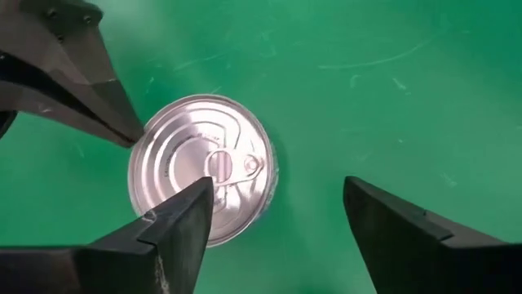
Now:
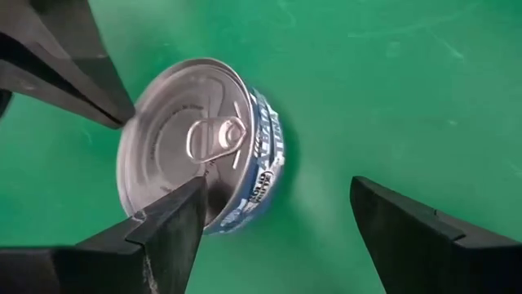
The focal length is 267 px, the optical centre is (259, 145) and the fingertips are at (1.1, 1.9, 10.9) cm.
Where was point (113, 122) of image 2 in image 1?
[124, 142]
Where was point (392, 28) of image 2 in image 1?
[354, 64]
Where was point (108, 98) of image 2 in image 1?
[121, 120]
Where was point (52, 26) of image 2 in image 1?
[68, 55]
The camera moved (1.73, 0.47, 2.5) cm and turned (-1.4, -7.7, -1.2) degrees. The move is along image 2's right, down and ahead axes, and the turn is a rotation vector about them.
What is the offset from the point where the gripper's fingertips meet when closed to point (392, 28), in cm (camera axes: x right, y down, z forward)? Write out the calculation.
Match in image 1: (354, 64)
Lens distortion: small
Without the rotation = (354, 64) rotated by (1.4, 7.7, 1.2) degrees = (400, 54)
Shift in y = 54 - 28 = 26 px
Pixels from centre = 54 - 145 = -91 px
Depth = (focal length × move down - pixels from centre × move ahead) / shift = (267 × 0.47 - (-91) × 2.5) / 26 = (125.49 - (-227.5)) / 26 = 352.99 / 26 = 13.6 cm
Right of the camera = (x - centre x) × depth / focal length = (392 - 259) × 13.6 / 267 = 6.8 cm
Down from the camera = (y - centre y) × depth / focal length = (28 - 145) × 13.6 / 267 = -6.0 cm
From the fingertips = (right, down, depth) - fingertips = (6.8, -6.0, 13.6) - (1.1, 1.9, 10.9) = (5.7, -7.9, 2.7) cm
Is that point where the fingertips would close? no
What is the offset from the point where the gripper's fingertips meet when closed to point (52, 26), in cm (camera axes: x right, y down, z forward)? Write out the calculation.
Match in image 1: (68, 55)
Lens distortion: small
Without the rotation = (68, 55) rotated by (1.4, 7.7, 1.2) degrees = (118, 52)
Shift in x = 118 - 52 = 66 px
Pixels from centre = 118 - 259 = -141 px
Depth = (focal length × move right - pixels from centre × move ahead) / shift = (267 × 1.73 - (-141) × 2.5) / 66 = (461.91 - (-352.5)) / 66 = 814.41 / 66 = 12.3 cm
Right of the camera ≈ -9.7 cm
Down from the camera ≈ -5.5 cm
From the fingertips = (right, down, depth) - fingertips = (-9.7, -5.5, 12.3) - (1.1, 1.9, 10.9) = (-10.8, -7.4, 1.4) cm
Is that point where the fingertips would close? no
